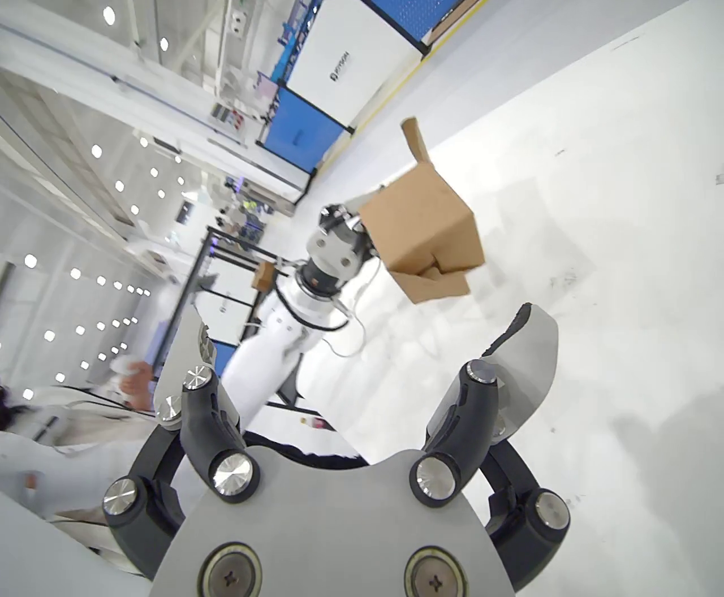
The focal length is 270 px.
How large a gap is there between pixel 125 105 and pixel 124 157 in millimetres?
2409

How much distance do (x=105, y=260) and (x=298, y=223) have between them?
12.944 feet

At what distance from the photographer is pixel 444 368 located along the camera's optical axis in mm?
346

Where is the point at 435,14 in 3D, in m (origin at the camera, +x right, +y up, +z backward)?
(0.774, 2.355, -2.120)

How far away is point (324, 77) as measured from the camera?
2.781 m

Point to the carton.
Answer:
(421, 232)

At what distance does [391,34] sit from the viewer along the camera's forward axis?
2.316 meters

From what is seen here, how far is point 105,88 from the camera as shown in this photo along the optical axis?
2457 millimetres

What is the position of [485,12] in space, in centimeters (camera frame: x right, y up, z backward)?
(103.1, 204.7, -178.9)

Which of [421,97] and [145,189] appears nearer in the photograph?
[421,97]

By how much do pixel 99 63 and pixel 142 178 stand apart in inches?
106.55

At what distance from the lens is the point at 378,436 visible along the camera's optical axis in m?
0.406

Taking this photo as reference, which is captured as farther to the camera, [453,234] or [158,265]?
[158,265]

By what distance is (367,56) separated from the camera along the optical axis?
252.8 centimetres

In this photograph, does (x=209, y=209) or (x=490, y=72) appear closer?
(x=490, y=72)

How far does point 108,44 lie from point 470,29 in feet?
10.791

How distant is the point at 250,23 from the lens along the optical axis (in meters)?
3.189

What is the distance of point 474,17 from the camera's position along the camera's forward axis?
1.894 metres
